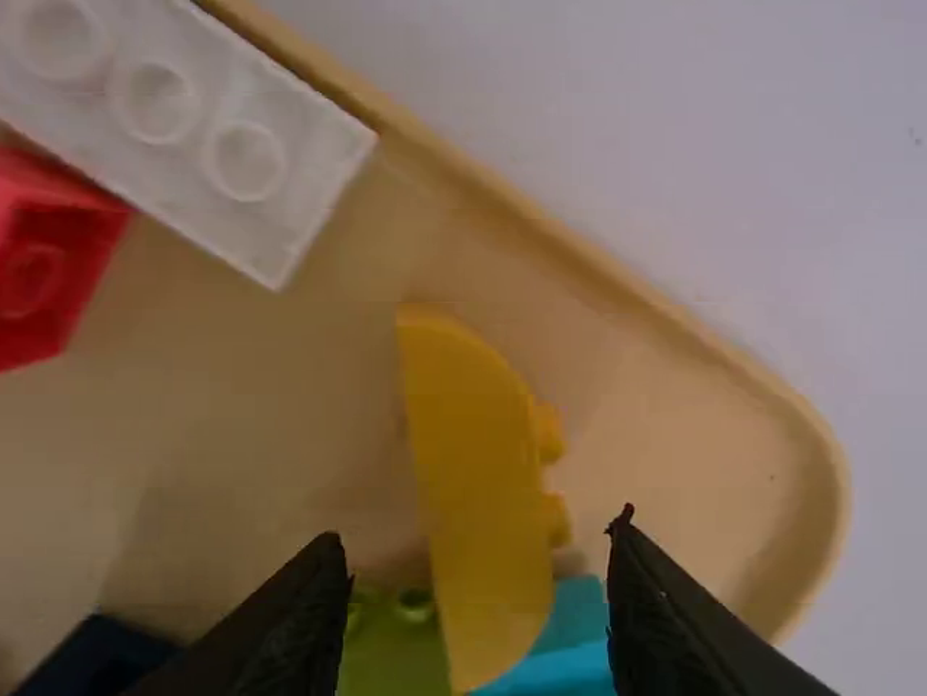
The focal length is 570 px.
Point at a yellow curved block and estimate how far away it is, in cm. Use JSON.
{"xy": [478, 434], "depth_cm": 8.9}
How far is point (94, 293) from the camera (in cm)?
10.5
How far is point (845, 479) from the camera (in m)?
0.125
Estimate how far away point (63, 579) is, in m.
0.115
